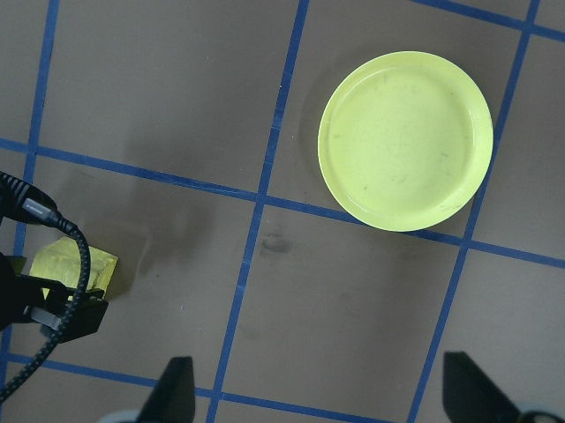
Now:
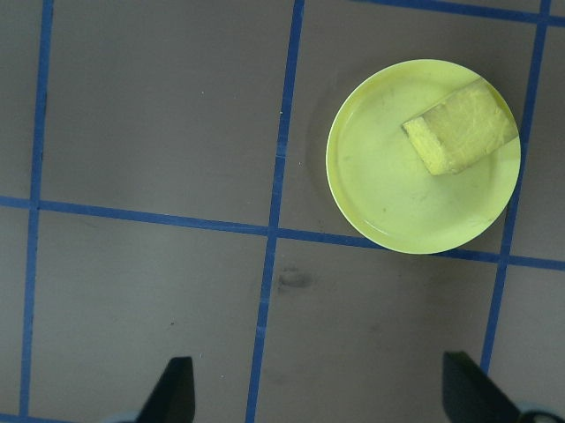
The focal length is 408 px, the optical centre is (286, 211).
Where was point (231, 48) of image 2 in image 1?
[239, 18]
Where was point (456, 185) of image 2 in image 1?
[432, 172]
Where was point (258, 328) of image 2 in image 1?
[238, 286]
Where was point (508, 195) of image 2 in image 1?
[476, 185]
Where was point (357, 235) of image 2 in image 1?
[338, 209]
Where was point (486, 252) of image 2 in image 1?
[451, 235]
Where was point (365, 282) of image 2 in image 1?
[340, 252]
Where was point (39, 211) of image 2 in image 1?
[36, 156]
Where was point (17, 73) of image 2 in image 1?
[24, 17]
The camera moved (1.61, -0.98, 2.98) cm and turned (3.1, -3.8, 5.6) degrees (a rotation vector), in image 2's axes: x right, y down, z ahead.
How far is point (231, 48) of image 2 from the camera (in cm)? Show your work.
Match in image 1: (239, 18)
Lens distortion: small
With the camera's turn undone = (239, 18) rotated by (-3.1, 3.8, -5.6) degrees = (250, 50)
Parallax in x = 250 - 231 = 19 px
Pixels from centre = 250 - 286 = -36 px
Depth = (focal length * move right - pixels from centre * move ahead) / parallax = (408 * 1.61 - (-36) * 2.98) / 19 = (656.88 - (-107.28)) / 19 = 764.16 / 19 = 40.2 cm
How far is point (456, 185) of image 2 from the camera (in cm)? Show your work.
Match in image 1: (432, 172)
Lens distortion: small
With the camera's turn undone = (432, 172) rotated by (-3.1, 3.8, -5.6) degrees = (459, 178)
Parallax in y = 178 - 185 = -7 px, too small to triangulate
Depth by eye: about 40.8 cm
